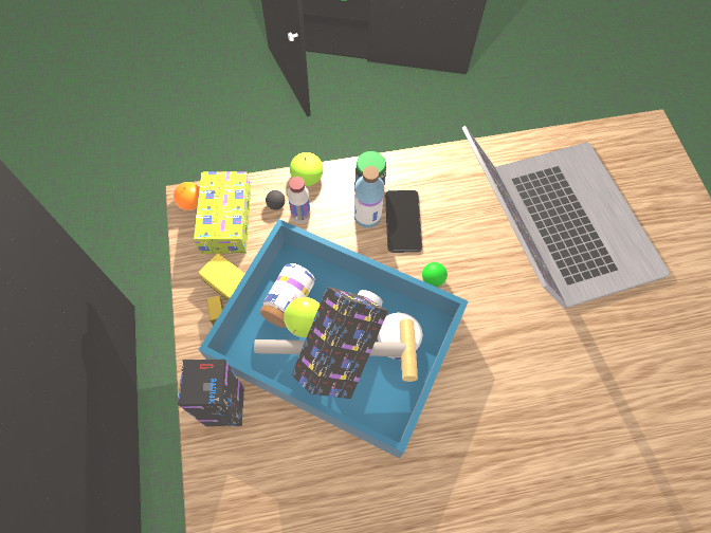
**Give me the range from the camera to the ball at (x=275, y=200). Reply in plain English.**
Looks like 1.187 m.

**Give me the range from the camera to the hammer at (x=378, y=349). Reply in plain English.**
Looks like 1.010 m.

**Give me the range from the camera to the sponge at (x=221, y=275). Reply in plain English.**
Looks like 1.116 m.

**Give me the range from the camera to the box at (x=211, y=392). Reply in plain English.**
Looks like 0.858 m.

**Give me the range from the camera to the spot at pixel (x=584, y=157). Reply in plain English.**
Looks like 1.281 m.

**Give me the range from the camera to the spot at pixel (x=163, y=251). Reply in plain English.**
Looks like 1.884 m.

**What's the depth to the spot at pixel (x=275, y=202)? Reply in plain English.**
The spot at pixel (x=275, y=202) sits about 1.188 m away.

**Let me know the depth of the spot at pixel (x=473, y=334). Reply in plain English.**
I'd say 1.112 m.

